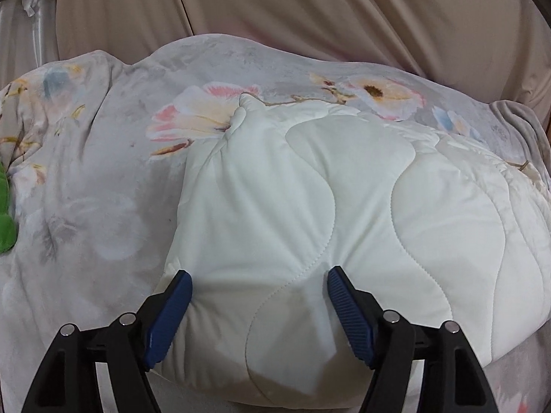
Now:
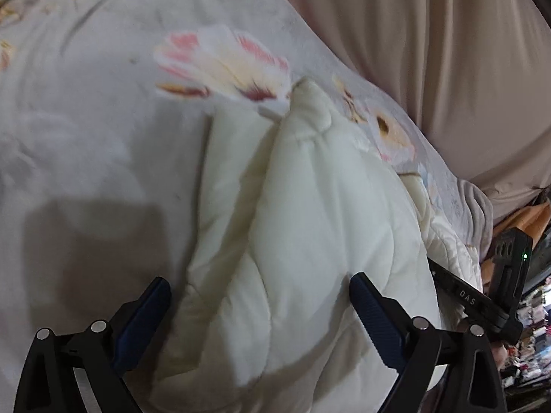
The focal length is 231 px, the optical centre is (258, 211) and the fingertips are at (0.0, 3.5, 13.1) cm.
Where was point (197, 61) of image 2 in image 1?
[179, 124]
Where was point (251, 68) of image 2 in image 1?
[225, 107]
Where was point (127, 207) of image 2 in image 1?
[135, 236]
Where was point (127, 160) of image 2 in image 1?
[134, 208]
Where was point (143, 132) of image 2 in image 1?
[143, 188]
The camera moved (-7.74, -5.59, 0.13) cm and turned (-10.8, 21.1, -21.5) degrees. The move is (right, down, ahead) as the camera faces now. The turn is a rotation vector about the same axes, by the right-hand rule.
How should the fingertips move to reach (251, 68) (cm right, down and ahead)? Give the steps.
In image 1: (225, 107)
Lens distortion: large, but it mostly cancels out here
Without the rotation = (225, 107) rotated by (10.8, -21.1, 21.5) degrees = (183, 11)
Parallax in x = 183 - 251 = -68 px
Pixels from centre = 183 - 258 = -75 px
Depth = (focal length · move right - pixels from centre · move ahead) / parallax = (231 · (-7.74) - (-75) · 0.13) / (-68) = (-1787.94 - (-9.75)) / (-68) = -1778.19 / (-68) = 26.1 cm
Right of the camera ≈ -0.9 cm
Down from the camera ≈ -18.8 cm
Offset = (right, down, depth) - fingertips = (-0.9, -18.8, 26.1) - (0.0, 3.5, 13.1) = (-0.9, -22.3, 13.0) cm
Between the fingers? no
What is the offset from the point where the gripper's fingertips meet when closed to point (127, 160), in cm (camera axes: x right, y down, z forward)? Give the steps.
In image 1: (134, 208)
Lens distortion: large, but it mostly cancels out here
Without the rotation = (134, 208) rotated by (10.8, -21.1, 21.5) degrees = (6, 71)
Parallax in x = 6 - 127 = -121 px
Pixels from centre = 6 - 258 = -252 px
Depth = (focal length · move right - pixels from centre · move ahead) / parallax = (231 · (-7.74) - (-252) · 0.13) / (-121) = (-1787.94 - (-32.76)) / (-121) = -1755.18 / (-121) = 14.5 cm
Right of the camera ≈ -9.4 cm
Down from the camera ≈ -3.7 cm
Offset = (right, down, depth) - fingertips = (-9.4, -3.7, 14.5) - (0.0, 3.5, 13.1) = (-9.4, -7.2, 1.4) cm
Between the fingers? no
